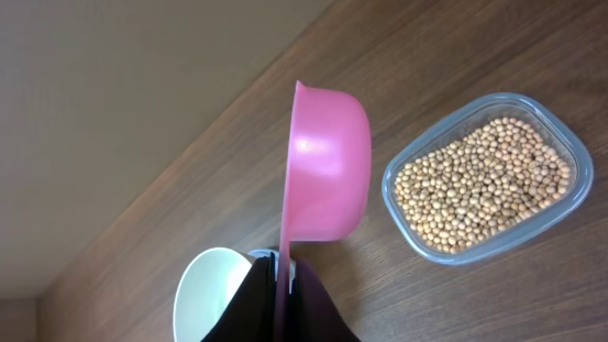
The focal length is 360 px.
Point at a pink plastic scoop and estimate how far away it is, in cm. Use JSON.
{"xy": [329, 154], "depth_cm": 9.5}
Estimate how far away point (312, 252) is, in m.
0.478
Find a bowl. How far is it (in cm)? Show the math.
Location: (496, 106)
Opposite edges: (401, 232), (568, 128)
Apparent size = sqrt((568 - 401)^2 + (232 - 128)^2) = 197 px
Physical size ≈ 16.0 cm
Distance = focal length * physical size / apparent size = 360 * 16.0 / 197 = 29.2 cm
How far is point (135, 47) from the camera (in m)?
0.487
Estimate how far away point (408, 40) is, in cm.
46.1
